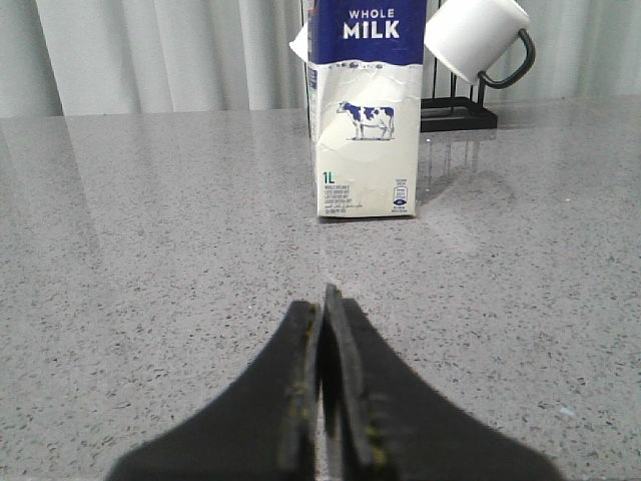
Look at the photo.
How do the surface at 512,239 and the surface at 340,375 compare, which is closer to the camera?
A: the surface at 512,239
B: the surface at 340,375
B
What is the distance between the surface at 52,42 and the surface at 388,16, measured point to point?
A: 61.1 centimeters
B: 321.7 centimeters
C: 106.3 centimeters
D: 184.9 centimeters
A
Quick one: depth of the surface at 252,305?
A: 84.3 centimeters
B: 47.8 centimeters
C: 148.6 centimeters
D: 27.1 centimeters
D
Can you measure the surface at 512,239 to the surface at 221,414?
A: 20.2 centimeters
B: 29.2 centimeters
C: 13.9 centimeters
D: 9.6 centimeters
B
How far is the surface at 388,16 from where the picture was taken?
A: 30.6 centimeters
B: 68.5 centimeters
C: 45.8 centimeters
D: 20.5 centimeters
A
